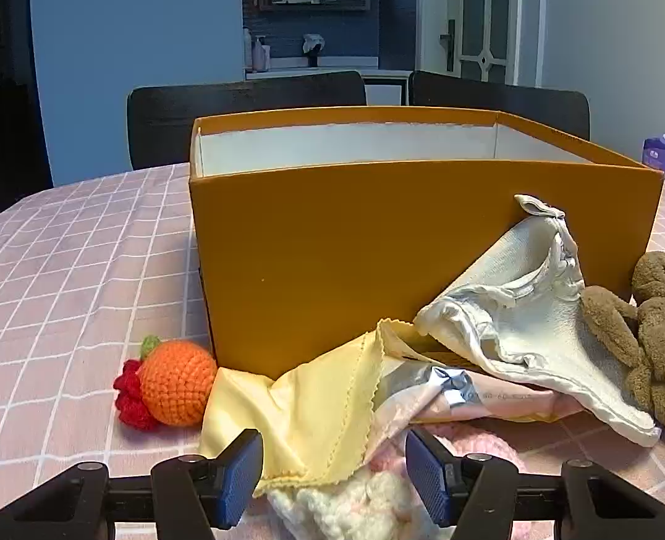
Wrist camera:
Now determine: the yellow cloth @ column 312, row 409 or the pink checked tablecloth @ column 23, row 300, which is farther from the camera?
The pink checked tablecloth is further.
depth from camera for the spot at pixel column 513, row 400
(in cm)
It's roughly 17.2cm from the lens.
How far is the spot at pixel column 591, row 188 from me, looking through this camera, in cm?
About 22.9cm.
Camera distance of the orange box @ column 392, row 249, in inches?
Roughly 8.5in from the viewpoint.
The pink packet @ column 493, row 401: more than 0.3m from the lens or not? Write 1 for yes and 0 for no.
0
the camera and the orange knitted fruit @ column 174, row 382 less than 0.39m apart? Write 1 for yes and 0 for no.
1
